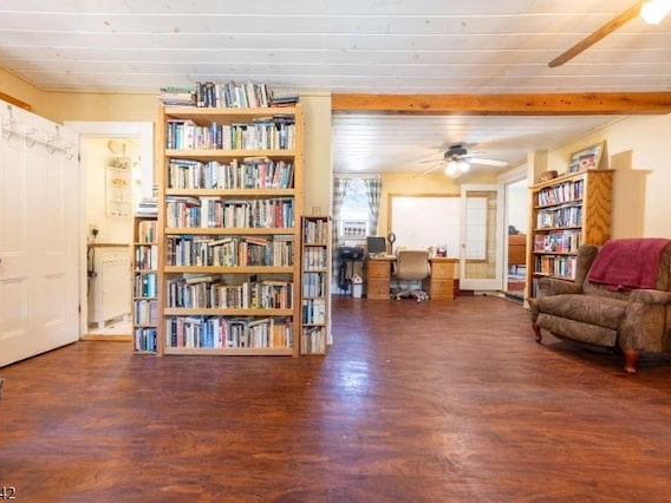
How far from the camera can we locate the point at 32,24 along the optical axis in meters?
2.17

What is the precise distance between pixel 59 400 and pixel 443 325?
3541mm

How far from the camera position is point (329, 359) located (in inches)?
111

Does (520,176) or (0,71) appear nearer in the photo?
(0,71)

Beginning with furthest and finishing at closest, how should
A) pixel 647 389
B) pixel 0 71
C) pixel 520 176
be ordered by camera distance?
pixel 520 176, pixel 0 71, pixel 647 389

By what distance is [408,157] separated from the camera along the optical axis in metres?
5.44

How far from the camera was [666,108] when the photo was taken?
315 centimetres

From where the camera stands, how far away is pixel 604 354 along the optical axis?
302 cm

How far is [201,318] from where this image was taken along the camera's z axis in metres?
2.91

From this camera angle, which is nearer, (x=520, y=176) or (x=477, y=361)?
(x=477, y=361)

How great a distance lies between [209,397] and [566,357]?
2834mm

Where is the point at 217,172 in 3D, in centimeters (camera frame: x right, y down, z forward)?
(-99, -66, 289)

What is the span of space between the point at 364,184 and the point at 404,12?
14.9 ft

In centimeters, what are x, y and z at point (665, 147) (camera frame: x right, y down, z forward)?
(305, -97, 327)

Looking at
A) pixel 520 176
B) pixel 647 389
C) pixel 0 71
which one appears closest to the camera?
pixel 647 389

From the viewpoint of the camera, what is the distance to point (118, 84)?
3.00 m

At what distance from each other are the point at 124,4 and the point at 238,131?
1.06 metres

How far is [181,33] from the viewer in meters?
2.27

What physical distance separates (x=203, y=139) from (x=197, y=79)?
0.54 meters

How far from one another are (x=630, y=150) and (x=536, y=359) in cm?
252

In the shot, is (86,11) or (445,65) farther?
(445,65)

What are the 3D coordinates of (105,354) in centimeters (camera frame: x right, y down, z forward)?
(-191, 86, 284)

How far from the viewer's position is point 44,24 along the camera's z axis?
2.17 meters
